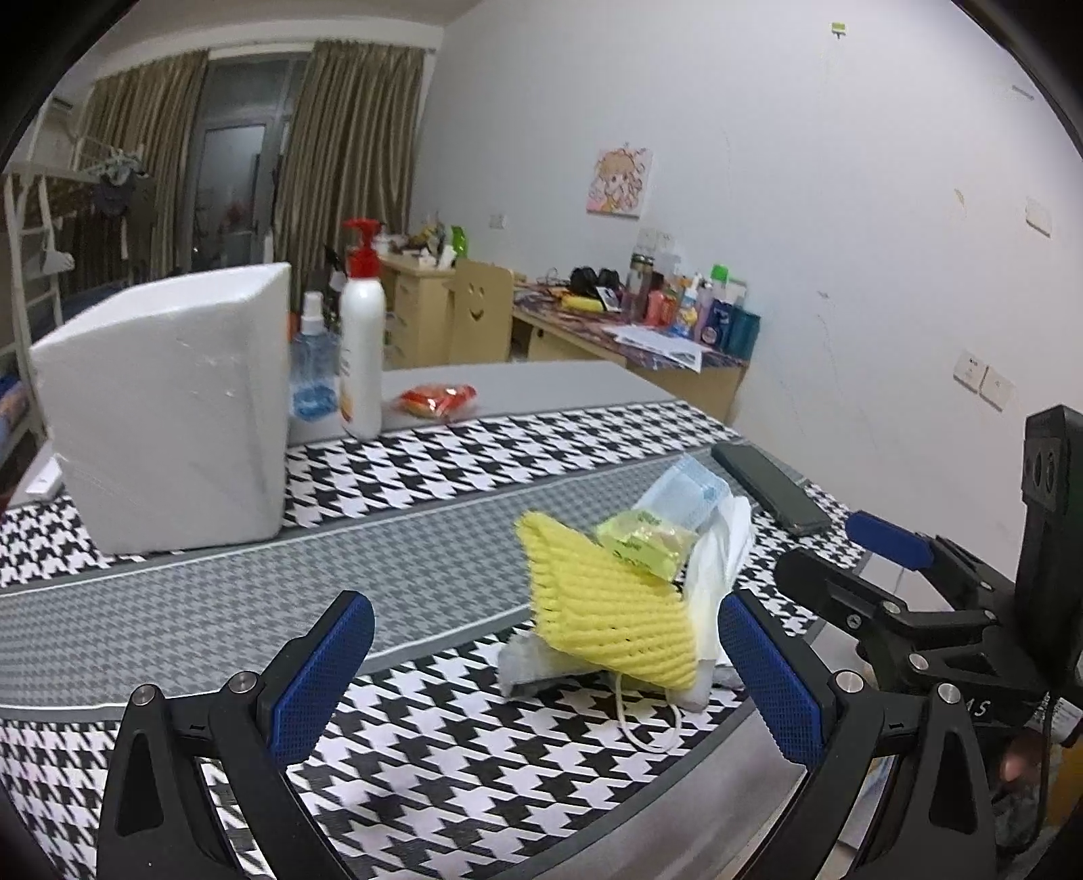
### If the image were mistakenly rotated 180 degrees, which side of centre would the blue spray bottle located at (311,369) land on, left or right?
right

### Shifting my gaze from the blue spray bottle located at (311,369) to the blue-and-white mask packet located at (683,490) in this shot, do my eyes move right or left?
right

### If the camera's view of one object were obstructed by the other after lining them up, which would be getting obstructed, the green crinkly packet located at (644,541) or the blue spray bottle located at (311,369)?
the blue spray bottle

